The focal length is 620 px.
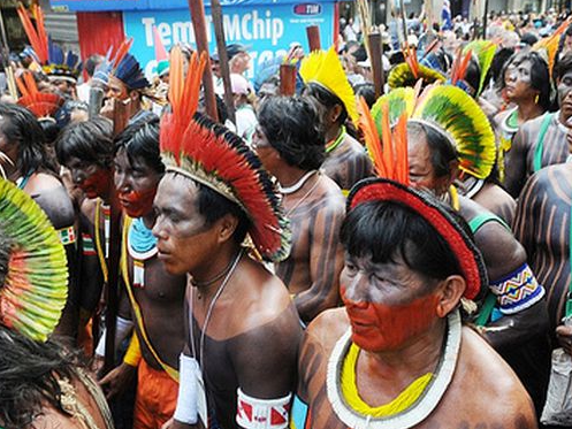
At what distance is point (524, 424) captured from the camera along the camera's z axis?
1.60m

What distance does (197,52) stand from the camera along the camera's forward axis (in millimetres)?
2509

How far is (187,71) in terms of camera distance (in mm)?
2293

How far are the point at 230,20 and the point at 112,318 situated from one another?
1142 cm

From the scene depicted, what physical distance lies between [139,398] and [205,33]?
1897 mm

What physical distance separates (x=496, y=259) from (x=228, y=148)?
120 cm

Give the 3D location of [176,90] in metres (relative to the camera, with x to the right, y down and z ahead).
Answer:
(-0.40, -0.45, 2.26)

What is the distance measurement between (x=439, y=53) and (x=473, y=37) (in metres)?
3.77

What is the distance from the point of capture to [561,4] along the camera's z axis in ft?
129

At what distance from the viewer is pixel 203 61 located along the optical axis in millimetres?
2369

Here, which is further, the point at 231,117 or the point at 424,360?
the point at 231,117

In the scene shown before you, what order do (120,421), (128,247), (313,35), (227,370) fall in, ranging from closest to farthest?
(227,370) < (128,247) < (120,421) < (313,35)

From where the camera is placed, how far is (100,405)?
1.65 m

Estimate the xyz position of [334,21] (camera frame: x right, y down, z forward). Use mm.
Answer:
(1240, -4992, 16202)

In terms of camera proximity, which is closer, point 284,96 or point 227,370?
point 227,370

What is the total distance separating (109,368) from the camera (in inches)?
135

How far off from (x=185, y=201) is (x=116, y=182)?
2.68 ft

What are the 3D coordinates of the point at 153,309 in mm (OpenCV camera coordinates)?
(-653, 471, 3005)

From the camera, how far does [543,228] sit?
305 cm

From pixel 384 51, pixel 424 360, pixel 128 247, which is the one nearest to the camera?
pixel 424 360

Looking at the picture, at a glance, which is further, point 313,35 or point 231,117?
point 313,35

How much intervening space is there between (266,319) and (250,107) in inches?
219

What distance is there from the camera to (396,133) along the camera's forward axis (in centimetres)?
189
